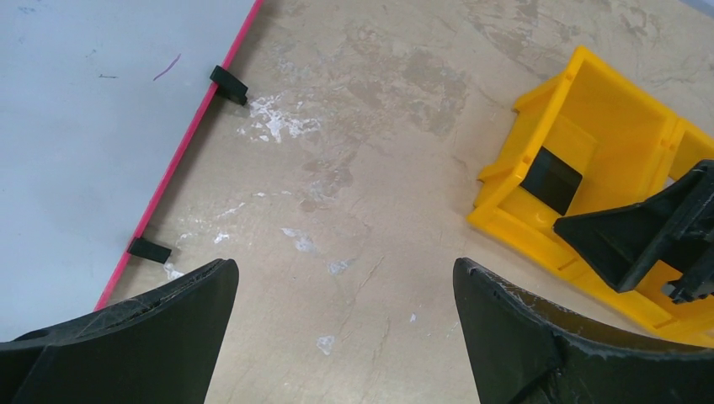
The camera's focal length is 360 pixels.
Which side edge of the image, left or right, would the pink-framed whiteboard at (85, 126) reach if pushed sideways along the longest route out?
right
Of the two sideways gaps around the orange tray at (606, 110), is the gap to the left border the larger one?
yes
